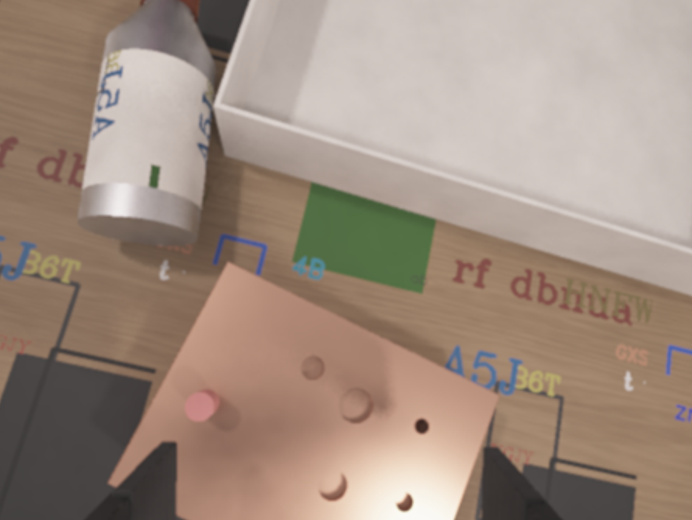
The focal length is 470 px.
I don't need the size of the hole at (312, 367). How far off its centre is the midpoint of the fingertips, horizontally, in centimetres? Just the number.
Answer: 3.6
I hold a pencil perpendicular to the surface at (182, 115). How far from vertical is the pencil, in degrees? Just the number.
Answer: 43
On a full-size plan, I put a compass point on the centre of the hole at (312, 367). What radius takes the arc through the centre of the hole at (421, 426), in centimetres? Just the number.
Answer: 5.8
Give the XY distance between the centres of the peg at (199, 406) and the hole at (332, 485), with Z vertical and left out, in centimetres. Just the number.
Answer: 6.8
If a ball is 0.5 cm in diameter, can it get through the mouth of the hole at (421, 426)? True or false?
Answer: True.
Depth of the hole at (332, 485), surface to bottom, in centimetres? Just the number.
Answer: 0.5
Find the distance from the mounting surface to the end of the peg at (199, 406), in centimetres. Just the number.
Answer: 1.9
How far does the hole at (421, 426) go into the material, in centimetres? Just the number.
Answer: 1.3
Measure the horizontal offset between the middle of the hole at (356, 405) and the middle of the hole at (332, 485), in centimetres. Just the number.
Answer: 3.6
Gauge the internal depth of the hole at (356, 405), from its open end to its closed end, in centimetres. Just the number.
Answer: 0.4
